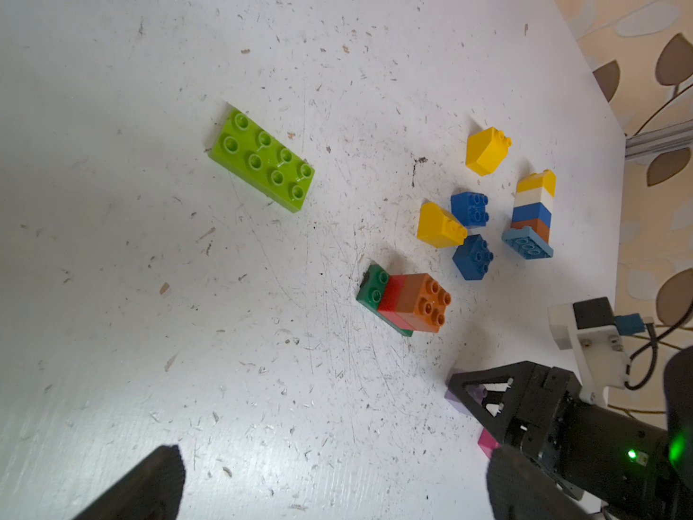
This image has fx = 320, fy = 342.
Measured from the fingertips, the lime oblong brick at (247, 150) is 17.0 cm away.
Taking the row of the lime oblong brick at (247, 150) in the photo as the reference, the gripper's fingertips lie below it.
